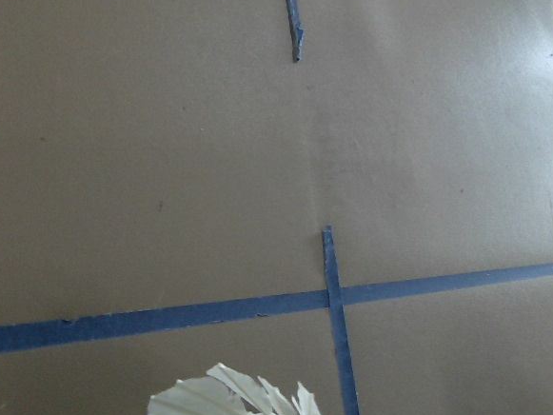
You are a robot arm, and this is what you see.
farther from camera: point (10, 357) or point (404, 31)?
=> Point (404, 31).
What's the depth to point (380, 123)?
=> 12.2 inches.
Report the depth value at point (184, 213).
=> 8.6 inches.
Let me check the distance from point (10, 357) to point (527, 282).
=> 13.7 inches.
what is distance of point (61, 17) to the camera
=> 8.4 inches.
